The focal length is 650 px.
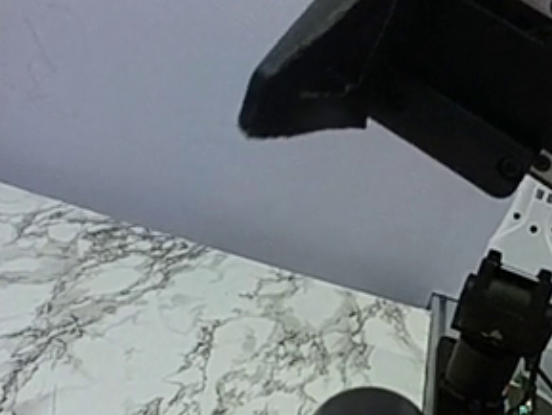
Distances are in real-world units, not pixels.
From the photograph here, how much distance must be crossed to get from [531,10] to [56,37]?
0.785 m

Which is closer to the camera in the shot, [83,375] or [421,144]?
[421,144]

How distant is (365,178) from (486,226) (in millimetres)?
157

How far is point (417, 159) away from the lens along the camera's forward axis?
749 millimetres

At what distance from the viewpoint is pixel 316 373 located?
1.899 ft

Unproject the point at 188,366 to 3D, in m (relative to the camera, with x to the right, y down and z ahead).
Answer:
(-0.078, 0.137, 0.550)

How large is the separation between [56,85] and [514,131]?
785 millimetres

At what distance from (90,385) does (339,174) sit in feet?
1.327

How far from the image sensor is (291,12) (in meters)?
0.740

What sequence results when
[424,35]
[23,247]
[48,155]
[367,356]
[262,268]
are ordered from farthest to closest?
[48,155] → [262,268] → [23,247] → [367,356] → [424,35]

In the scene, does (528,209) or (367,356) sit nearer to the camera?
(528,209)

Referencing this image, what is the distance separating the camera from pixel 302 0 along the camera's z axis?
2.407 feet

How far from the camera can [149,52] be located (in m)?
0.802

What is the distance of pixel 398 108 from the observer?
0.189m

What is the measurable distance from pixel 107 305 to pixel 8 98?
1.396 feet

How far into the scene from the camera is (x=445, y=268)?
0.774 metres

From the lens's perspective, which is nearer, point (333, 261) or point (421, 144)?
point (421, 144)

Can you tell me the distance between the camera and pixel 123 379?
514 millimetres

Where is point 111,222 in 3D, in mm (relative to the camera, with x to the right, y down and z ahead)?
(-208, 18, 801)

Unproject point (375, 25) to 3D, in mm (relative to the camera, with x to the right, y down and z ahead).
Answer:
(24, -46, 157)

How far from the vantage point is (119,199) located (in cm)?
86.9

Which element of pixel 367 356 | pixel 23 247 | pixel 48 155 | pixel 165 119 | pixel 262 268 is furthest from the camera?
pixel 48 155

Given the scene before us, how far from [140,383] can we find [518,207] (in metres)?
0.348
